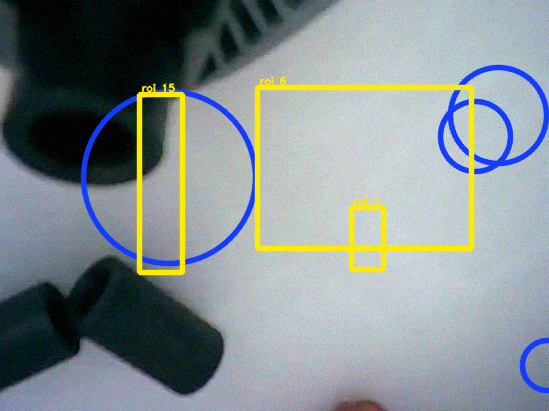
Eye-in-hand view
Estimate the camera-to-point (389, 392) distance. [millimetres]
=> 153 mm.
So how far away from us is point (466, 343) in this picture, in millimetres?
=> 158 mm.
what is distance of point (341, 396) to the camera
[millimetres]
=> 155 mm.
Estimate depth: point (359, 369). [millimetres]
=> 159 mm.
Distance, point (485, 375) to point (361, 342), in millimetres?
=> 48 mm.
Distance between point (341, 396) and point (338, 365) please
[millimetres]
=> 12 mm.
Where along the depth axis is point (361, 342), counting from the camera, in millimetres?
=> 163 mm.
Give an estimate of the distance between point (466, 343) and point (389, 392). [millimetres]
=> 37 mm.
